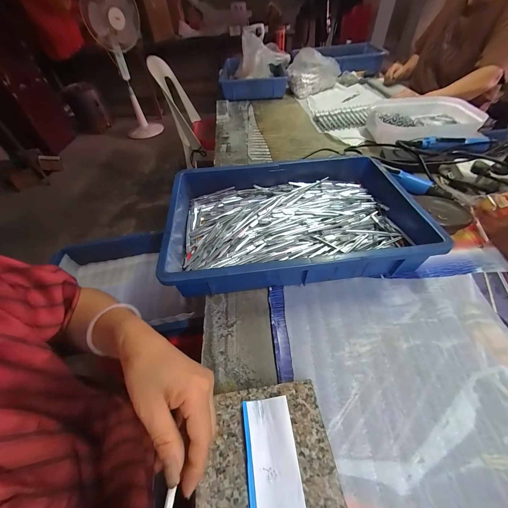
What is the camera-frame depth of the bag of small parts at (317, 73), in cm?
96.7
